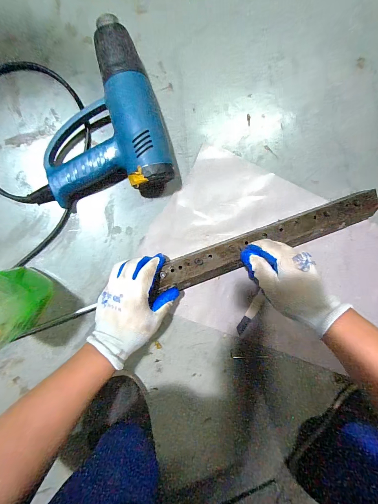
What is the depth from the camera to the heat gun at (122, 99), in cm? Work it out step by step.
Edges: (114, 15), (38, 204)
Actual size across the line of sight: about 30.6 cm
Size in pixels = sqrt((114 - 38)^2 + (204 - 15)^2) = 204 px
Focal length: about 250 px
Depth = focal length * actual size / size in pixels = 250 * 30.6 / 204 = 37.5 cm
